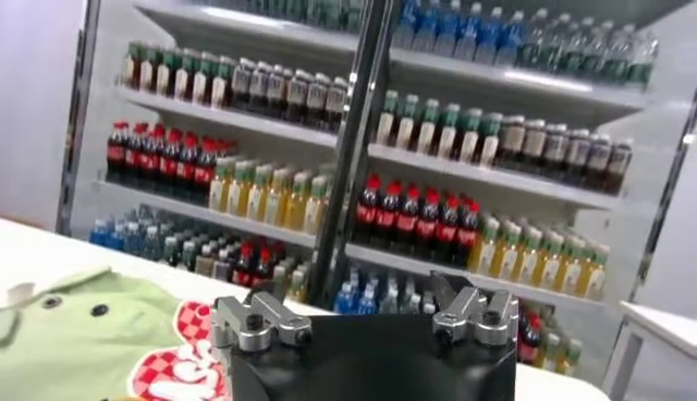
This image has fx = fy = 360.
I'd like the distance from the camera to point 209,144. Somewhere near 133.7 cm.
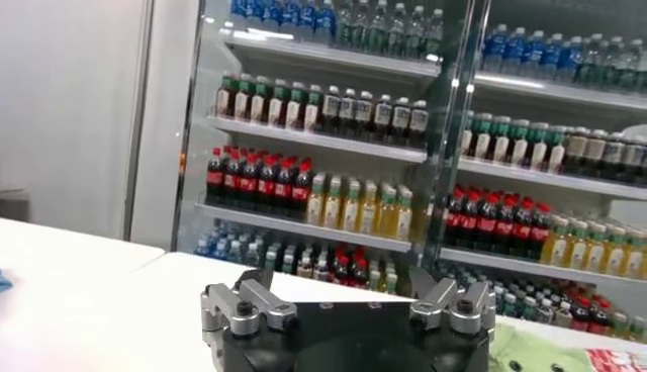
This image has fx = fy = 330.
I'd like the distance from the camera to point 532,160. Somewhere near 132.1 cm.
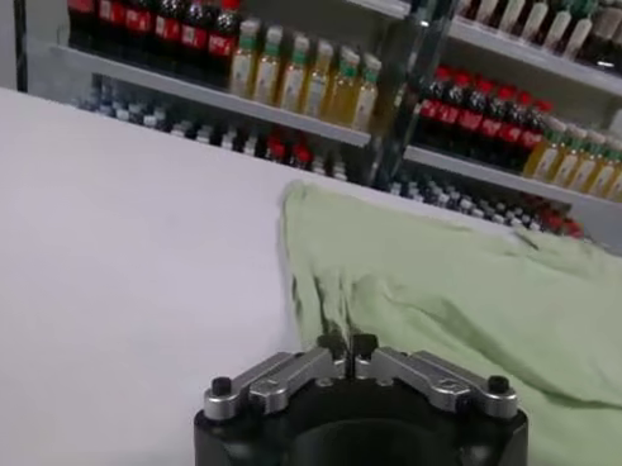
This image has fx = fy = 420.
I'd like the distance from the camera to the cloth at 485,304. Somewhere near 37.4 cm.
